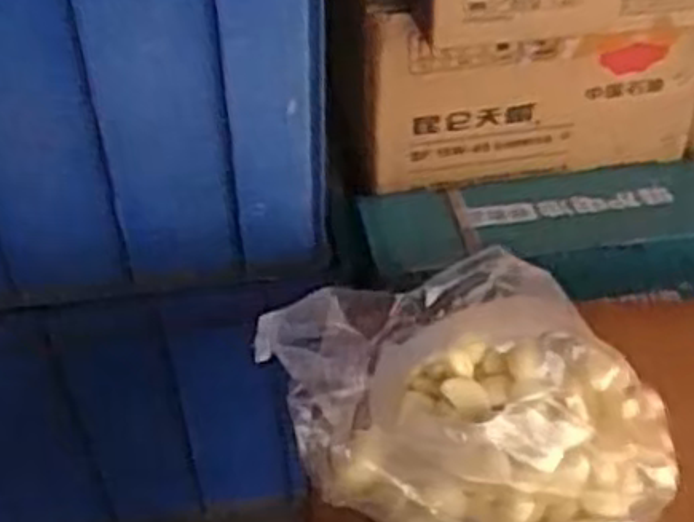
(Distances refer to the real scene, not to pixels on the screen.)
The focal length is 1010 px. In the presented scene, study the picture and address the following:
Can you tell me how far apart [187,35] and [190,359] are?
0.27m

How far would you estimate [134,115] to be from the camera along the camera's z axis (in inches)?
27.88

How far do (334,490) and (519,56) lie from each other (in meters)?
0.42

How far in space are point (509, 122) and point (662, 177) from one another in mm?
133

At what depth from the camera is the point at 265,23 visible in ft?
2.08

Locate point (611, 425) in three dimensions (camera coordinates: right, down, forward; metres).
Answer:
(0.119, 0.074, 0.460)

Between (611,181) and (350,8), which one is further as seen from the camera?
(611,181)

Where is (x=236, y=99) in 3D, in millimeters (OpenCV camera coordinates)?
(-76, -111, 688)

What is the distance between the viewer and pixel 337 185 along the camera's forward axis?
0.82 m

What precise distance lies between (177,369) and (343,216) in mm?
183

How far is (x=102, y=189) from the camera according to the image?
27.90 inches

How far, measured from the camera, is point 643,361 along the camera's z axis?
1.755 feet

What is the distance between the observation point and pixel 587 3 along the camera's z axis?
66.5cm

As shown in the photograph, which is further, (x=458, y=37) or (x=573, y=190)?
(x=573, y=190)

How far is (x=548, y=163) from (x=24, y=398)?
469mm

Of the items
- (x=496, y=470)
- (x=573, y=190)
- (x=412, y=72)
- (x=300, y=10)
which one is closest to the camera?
(x=496, y=470)

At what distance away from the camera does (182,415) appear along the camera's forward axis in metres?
0.82

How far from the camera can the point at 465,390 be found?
1.587ft

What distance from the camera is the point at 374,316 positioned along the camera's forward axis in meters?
0.50

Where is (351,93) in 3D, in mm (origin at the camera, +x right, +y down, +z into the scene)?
(4, -126, 753)

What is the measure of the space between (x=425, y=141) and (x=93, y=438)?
0.36 meters

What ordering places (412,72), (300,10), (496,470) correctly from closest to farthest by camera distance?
(496,470) < (300,10) < (412,72)

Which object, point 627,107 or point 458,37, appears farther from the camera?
point 627,107
